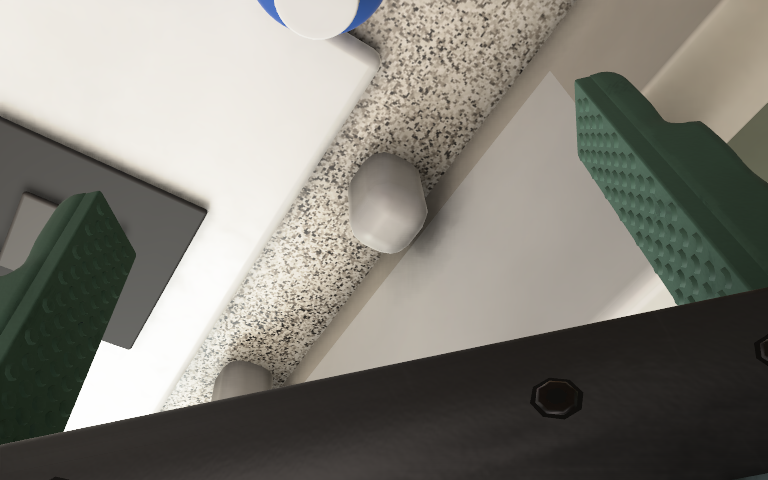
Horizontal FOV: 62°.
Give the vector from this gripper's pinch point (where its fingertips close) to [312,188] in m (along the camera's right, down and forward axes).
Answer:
(-0.052, -0.028, 0.402)

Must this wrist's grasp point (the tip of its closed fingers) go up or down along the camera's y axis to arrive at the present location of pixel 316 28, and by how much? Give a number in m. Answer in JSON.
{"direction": "up", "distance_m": 0.069}

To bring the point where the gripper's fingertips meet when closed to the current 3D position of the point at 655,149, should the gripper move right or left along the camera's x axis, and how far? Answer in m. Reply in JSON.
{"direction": "right", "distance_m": 0.058}

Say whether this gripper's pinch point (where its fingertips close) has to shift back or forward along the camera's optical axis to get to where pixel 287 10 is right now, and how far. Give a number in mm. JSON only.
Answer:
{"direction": "forward", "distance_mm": 102}

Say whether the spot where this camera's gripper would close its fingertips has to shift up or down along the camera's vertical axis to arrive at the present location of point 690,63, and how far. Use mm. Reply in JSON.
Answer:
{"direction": "up", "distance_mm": 81}

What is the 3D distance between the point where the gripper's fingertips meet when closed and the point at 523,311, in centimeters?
24.4

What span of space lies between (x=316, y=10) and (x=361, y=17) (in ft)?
0.200

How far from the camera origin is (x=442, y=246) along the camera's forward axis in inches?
19.52

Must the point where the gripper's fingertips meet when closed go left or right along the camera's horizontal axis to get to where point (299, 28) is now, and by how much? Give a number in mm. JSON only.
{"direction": "left", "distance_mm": 24}

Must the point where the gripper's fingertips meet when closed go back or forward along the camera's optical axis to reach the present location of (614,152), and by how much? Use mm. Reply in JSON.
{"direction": "back", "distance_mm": 27}

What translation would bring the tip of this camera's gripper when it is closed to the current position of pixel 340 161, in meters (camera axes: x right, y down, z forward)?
(-0.027, -0.050, 0.389)

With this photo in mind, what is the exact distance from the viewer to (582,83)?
0.139 metres

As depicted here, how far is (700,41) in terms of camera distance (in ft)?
1.132

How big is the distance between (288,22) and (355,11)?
2.7cm

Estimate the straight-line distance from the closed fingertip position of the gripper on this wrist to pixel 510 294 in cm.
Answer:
25.8

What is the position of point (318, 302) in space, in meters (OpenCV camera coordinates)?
(-0.064, 0.061, 0.628)

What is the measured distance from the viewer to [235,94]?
477 mm

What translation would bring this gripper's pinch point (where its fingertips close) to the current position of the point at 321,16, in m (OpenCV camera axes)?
(-0.015, -0.073, 0.104)

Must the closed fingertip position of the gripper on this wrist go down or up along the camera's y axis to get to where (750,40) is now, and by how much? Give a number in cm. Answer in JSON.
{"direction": "up", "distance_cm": 9.2}
